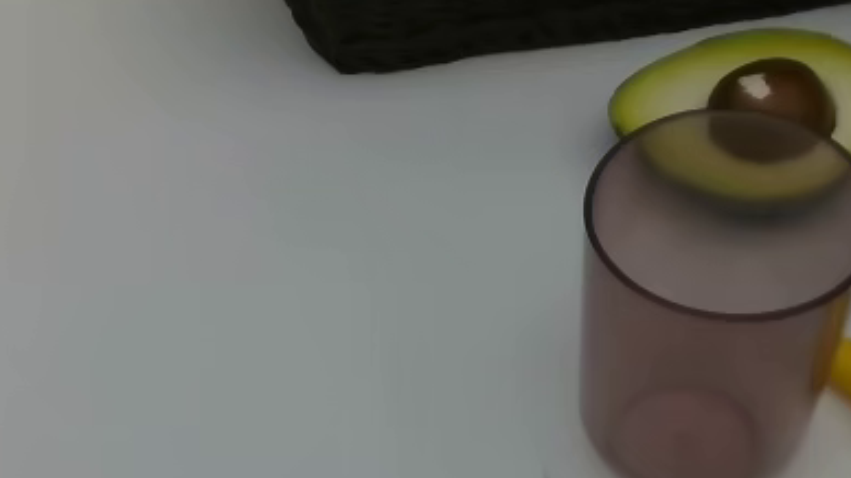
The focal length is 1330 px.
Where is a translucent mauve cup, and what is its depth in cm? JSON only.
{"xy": [727, 268], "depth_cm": 34.5}
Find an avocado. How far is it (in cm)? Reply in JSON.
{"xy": [814, 82], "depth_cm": 41.3}
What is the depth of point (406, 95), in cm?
47.5
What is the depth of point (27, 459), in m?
0.39
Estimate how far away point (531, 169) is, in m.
0.45
